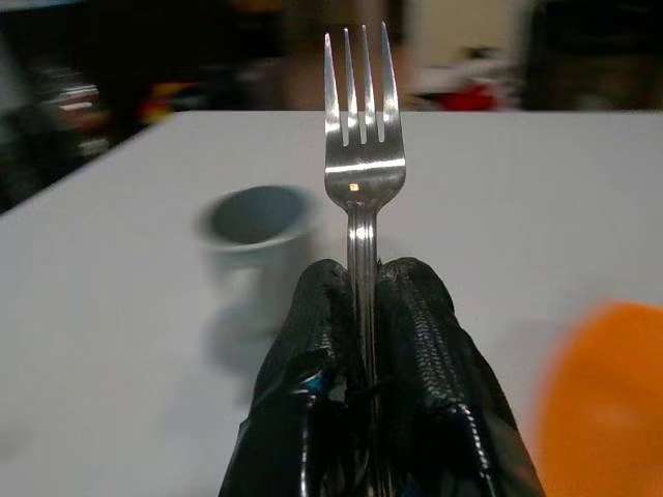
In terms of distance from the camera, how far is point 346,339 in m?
0.067

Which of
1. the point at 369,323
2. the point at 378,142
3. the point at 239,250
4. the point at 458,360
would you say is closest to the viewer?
the point at 458,360

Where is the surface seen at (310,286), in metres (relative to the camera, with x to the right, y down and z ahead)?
(-0.004, 0.008, 0.085)

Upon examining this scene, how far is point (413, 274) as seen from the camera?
0.085 meters

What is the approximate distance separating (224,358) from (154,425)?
5.5 centimetres

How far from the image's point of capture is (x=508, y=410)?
6.0 cm

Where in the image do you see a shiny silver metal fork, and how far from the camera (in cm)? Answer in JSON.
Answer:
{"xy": [361, 155], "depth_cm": 11.9}

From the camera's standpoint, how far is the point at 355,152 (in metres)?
0.119

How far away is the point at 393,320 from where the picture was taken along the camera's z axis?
0.241 ft

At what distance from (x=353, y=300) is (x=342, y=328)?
19 mm

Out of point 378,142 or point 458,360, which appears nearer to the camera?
point 458,360

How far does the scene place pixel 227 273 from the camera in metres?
0.242

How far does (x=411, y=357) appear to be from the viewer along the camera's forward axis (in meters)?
0.065

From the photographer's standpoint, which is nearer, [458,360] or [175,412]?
[458,360]

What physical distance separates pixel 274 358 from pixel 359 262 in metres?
0.039

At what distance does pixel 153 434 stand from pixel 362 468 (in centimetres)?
21.6

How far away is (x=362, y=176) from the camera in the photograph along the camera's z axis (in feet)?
0.379

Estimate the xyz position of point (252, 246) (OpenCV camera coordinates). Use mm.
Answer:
(-45, 1, 240)
